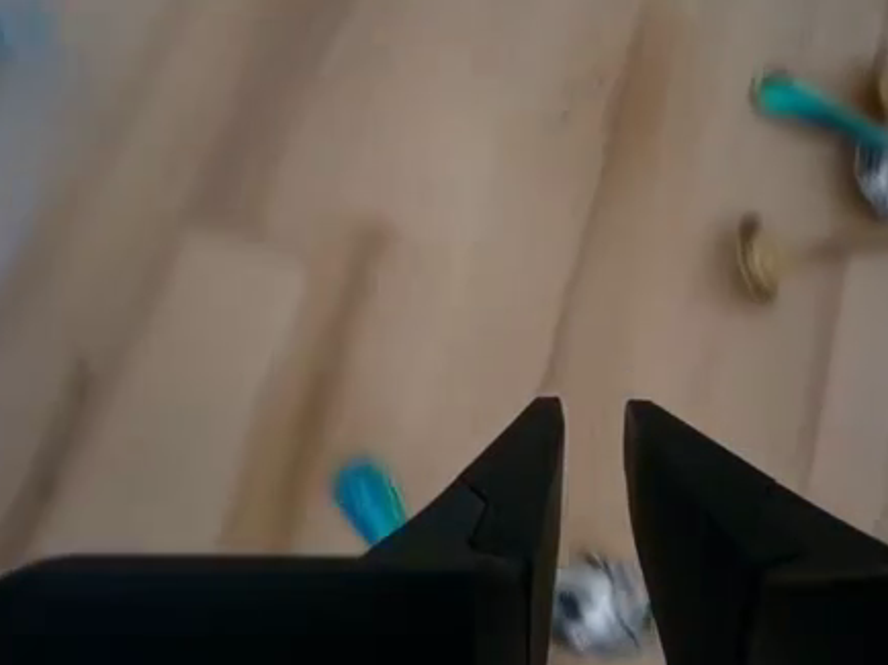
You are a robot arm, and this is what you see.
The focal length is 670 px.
Would a 10 centimeters advance of the TCP along its approach vector fall short of the teal-handled iridescent spoon near (x=784, y=97)? True or false? -> True
Would a move to the left bring the gripper in line with the teal-handled iridescent spoon near (x=784, y=97)? True or false? -> False
Should the gripper go up or down in the onboard camera view so it's aimed squarely at the teal-handled iridescent spoon near (x=784, y=97)? -> Up
